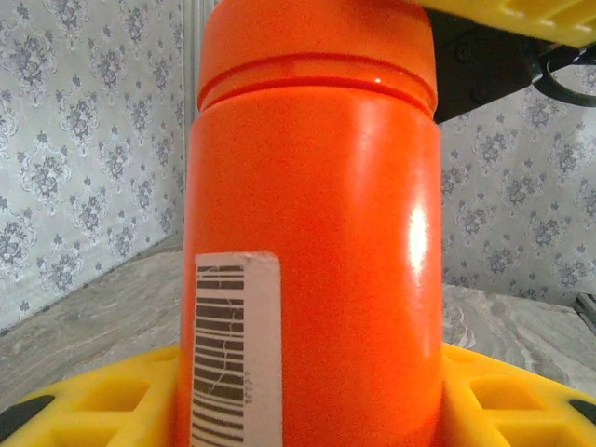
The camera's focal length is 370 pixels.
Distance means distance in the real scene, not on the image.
distance from the point at (165,78) to the point at (368,246):
67.2 centimeters
real distance the point at (98,286) to the point at (82,321):
8.7 centimeters
range to the point at (541,260):
63.2 centimeters
the point at (209,155)-the point at (165,78) closer to camera:
the point at (209,155)
distance from camera to the point at (53,32):
42.3 centimeters
the point at (98,286)/the point at (82,321) closer to camera:
the point at (82,321)
